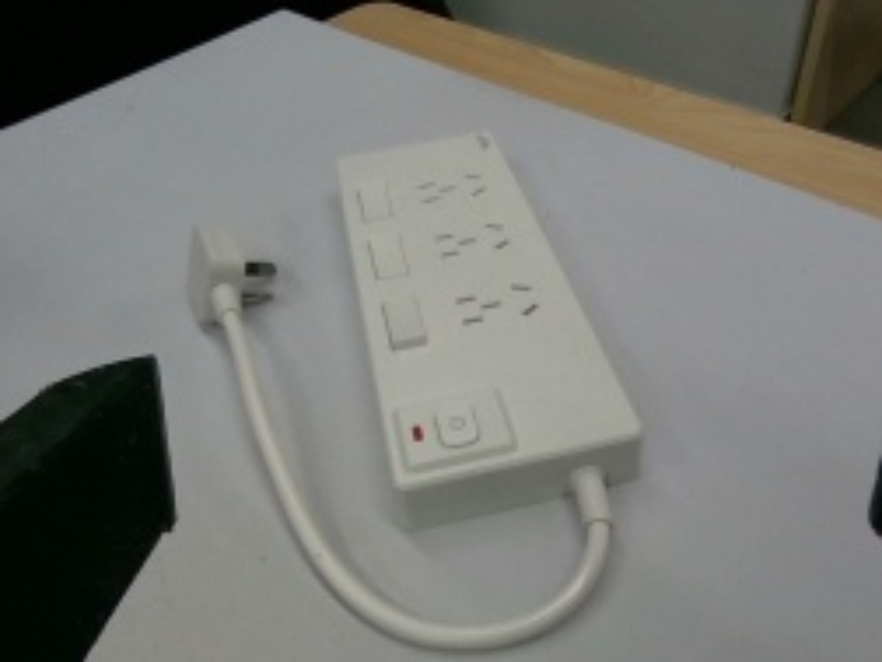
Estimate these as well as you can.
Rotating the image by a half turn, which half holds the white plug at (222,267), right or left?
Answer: Right.
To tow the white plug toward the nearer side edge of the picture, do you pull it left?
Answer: Yes.
